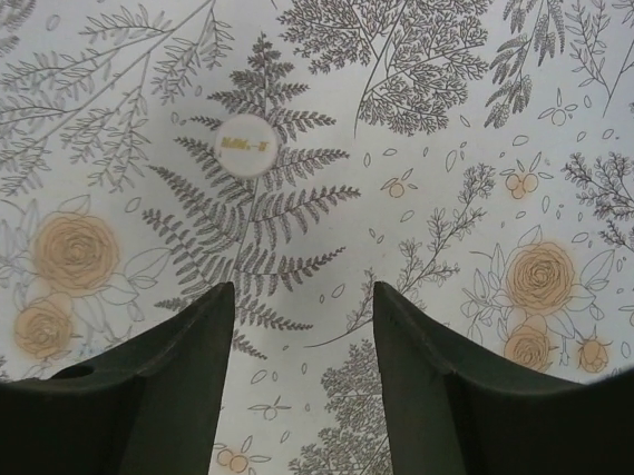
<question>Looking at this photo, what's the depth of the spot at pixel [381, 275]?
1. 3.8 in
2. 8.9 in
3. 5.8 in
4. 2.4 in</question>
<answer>2. 8.9 in</answer>
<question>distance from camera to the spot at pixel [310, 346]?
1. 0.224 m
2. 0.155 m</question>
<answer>1. 0.224 m</answer>
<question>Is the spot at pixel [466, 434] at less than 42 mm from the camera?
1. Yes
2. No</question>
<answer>2. No</answer>
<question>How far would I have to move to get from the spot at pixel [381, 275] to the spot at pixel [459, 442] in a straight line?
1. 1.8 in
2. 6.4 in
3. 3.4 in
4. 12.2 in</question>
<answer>2. 6.4 in</answer>
